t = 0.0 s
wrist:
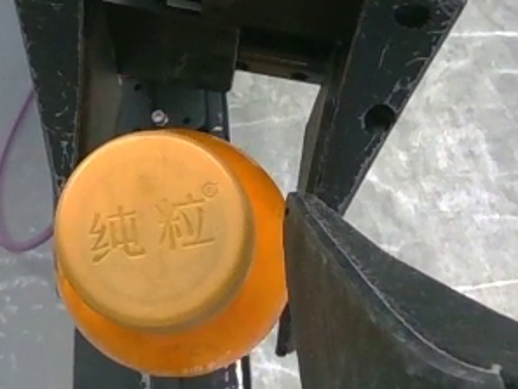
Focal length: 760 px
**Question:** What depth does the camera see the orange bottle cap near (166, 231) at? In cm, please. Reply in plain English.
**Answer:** Looks like 14.6 centimetres.

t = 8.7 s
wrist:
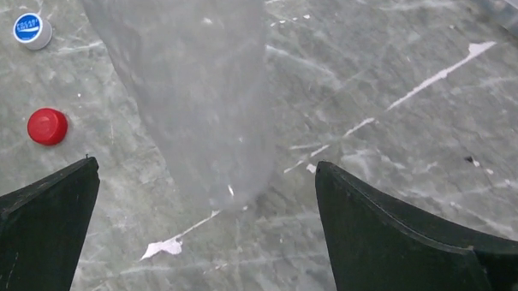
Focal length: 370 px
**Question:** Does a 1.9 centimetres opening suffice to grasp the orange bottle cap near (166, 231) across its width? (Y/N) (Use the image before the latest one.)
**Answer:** N

